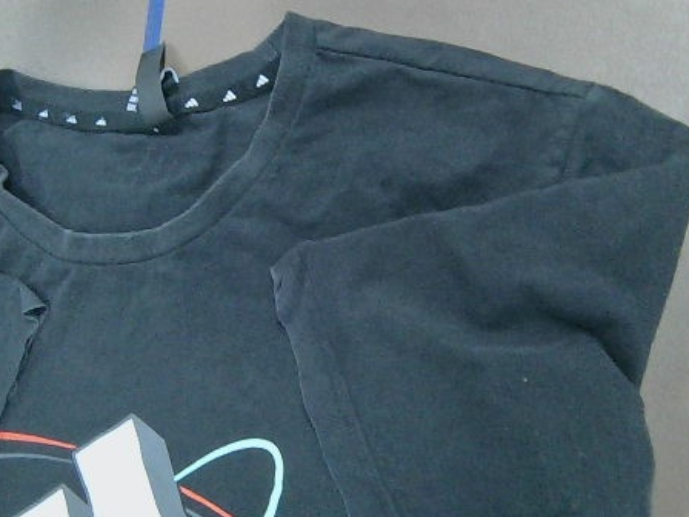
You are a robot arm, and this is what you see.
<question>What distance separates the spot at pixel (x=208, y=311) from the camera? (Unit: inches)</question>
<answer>13.3in or so.</answer>
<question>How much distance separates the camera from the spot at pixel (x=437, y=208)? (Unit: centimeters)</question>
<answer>Approximately 31.7cm.</answer>
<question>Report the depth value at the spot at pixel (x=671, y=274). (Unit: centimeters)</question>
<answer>It's about 28.0cm away.</answer>
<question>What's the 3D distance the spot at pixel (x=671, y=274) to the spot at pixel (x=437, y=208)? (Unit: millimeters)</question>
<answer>Roughly 95mm.</answer>
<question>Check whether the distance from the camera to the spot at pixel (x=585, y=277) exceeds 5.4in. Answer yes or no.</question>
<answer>yes</answer>
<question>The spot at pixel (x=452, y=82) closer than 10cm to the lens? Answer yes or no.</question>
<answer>no</answer>
